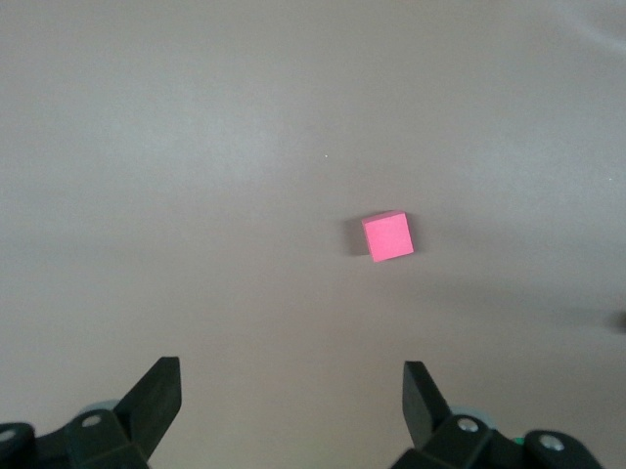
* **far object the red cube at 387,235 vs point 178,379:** the red cube at 387,235
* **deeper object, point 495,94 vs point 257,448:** point 257,448
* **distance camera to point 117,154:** 61cm
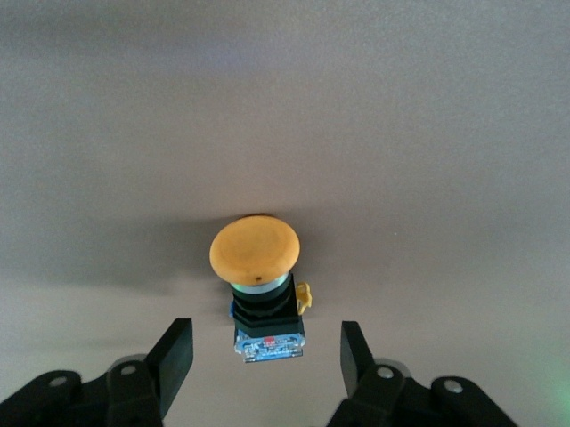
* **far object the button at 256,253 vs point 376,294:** point 376,294
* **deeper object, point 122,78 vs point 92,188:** point 92,188
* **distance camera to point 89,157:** 14cm
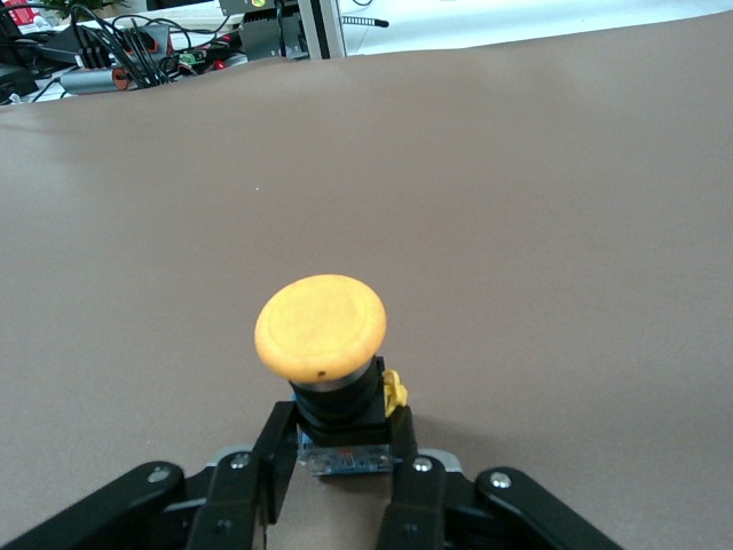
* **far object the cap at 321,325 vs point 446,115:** point 446,115
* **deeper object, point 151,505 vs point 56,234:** point 56,234
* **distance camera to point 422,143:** 36cm
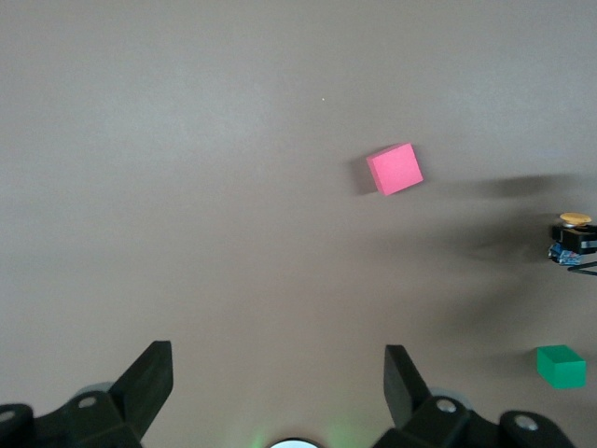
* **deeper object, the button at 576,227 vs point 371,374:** point 371,374
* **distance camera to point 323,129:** 58cm
